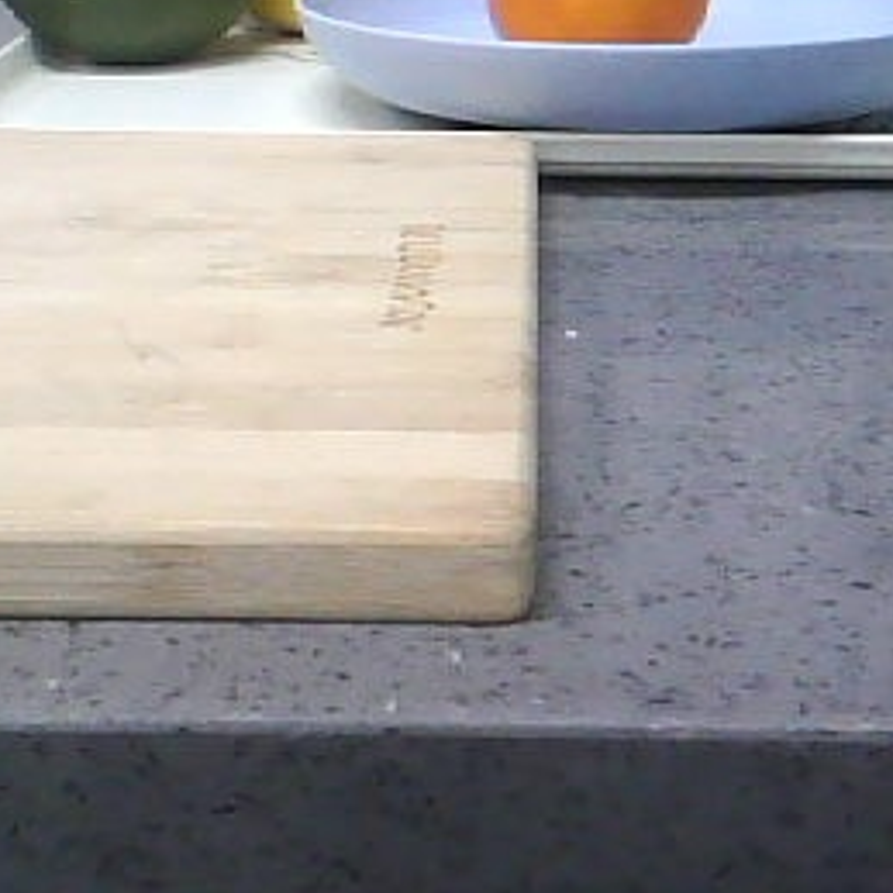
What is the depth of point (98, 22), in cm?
58.7
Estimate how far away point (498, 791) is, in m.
0.25
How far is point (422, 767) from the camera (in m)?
0.24
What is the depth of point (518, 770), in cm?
24.5
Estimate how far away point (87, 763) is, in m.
0.24
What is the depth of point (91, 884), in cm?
25.4
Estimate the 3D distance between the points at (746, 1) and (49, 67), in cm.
26.0
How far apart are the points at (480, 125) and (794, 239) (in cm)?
9.5
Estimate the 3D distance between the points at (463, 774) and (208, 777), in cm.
3.7
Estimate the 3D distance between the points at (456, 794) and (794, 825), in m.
0.05
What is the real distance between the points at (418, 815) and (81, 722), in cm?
5.1
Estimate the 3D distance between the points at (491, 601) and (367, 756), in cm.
3.3
